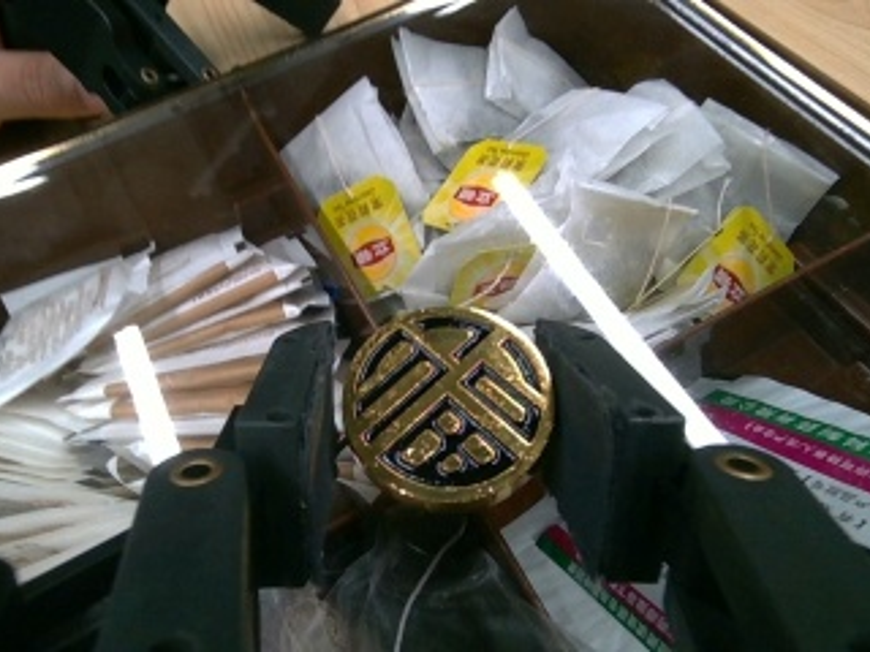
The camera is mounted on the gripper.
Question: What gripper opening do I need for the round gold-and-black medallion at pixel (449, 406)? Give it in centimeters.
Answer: about 3.1 centimeters

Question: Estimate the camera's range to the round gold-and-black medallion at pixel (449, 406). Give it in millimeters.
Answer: about 89 millimeters

